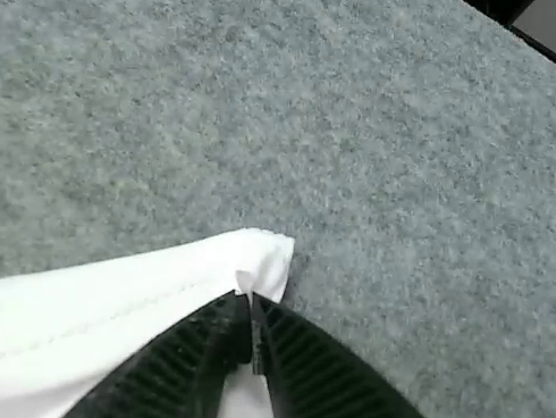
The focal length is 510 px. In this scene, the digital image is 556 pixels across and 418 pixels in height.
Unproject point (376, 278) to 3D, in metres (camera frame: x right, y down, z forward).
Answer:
(0.028, 0.020, 0.149)

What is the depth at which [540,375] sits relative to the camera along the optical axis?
151 mm

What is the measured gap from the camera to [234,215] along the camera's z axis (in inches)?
5.68

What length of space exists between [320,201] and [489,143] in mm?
71

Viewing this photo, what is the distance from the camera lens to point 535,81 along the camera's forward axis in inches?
8.06

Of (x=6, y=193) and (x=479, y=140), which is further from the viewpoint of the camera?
(x=479, y=140)

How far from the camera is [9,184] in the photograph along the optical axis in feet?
0.428

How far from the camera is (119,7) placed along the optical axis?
16.0cm

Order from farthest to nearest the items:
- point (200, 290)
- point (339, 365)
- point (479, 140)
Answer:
point (479, 140) > point (200, 290) > point (339, 365)

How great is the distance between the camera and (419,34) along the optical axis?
0.195 meters

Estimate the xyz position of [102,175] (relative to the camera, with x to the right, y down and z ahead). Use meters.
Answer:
(-0.047, -0.009, 0.138)

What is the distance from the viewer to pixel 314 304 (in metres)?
0.140

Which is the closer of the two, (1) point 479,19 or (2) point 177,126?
(2) point 177,126

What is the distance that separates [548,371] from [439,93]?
97 millimetres

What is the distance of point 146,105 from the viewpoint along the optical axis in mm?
150

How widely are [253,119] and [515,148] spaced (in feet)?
0.317

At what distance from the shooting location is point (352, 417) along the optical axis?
0.284ft

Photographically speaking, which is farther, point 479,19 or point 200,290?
point 479,19

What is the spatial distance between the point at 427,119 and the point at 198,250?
95 millimetres

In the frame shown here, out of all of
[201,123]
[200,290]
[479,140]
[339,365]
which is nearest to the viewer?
[339,365]

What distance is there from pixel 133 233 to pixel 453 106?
12.1 cm

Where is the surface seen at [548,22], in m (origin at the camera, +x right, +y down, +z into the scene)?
(0.555, -0.383, 1.075)

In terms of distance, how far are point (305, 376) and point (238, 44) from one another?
0.367 feet
